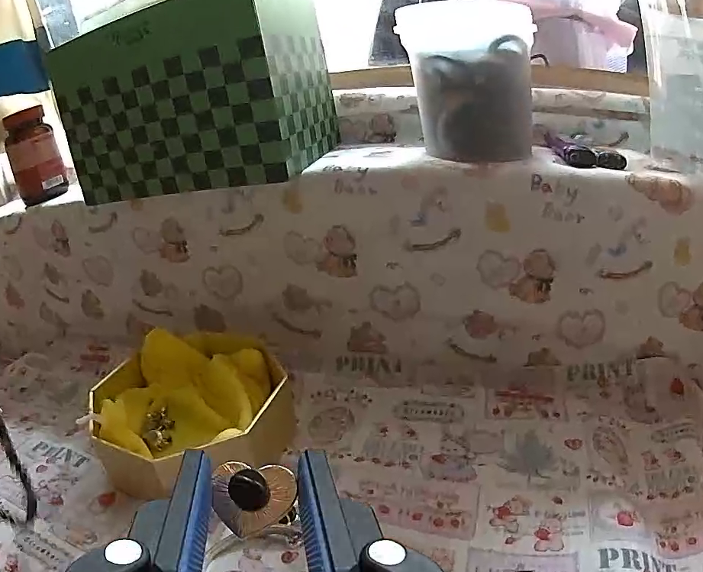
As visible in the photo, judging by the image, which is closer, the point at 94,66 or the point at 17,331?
the point at 94,66

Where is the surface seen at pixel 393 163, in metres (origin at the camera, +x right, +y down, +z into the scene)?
(0.029, -0.079, 0.296)

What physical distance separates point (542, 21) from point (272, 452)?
45.0 centimetres

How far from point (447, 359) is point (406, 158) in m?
0.143

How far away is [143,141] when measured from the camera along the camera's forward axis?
0.288m

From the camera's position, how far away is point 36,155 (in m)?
0.379

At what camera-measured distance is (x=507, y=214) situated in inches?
11.03

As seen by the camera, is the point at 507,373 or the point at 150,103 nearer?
the point at 150,103

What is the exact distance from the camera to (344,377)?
31.8cm

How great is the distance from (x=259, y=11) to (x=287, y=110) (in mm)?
67

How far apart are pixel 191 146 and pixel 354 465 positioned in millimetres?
220

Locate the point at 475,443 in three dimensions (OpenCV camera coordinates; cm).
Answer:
(7.4, 8.7, 25.4)

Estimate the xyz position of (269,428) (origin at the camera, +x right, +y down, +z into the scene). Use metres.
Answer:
(-0.043, 0.077, 0.243)

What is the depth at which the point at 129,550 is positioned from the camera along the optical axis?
0.063 meters

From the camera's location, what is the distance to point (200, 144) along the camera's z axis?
281 mm

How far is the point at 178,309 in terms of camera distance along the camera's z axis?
377 mm

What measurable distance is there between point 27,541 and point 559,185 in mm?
373

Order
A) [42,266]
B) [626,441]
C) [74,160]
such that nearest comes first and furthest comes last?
1. [626,441]
2. [74,160]
3. [42,266]

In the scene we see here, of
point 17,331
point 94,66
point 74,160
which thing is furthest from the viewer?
point 17,331

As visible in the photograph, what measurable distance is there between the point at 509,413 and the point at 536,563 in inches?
4.16

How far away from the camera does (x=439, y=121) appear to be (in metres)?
0.296

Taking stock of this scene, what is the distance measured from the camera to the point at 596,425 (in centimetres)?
25.3

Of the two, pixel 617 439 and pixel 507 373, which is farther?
pixel 507 373
